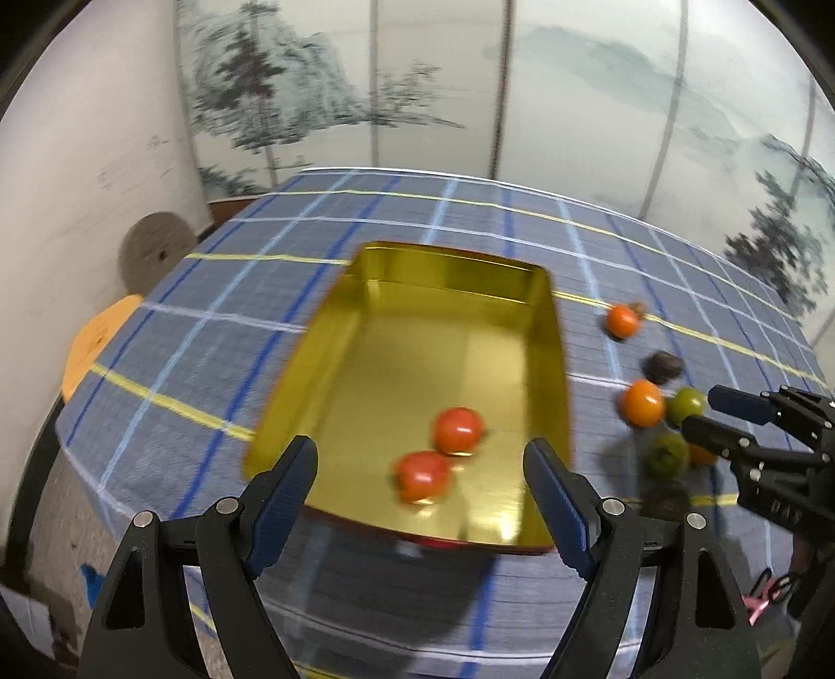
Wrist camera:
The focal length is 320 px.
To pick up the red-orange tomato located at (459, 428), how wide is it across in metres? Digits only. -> 0.031
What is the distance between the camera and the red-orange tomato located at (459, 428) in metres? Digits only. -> 0.191
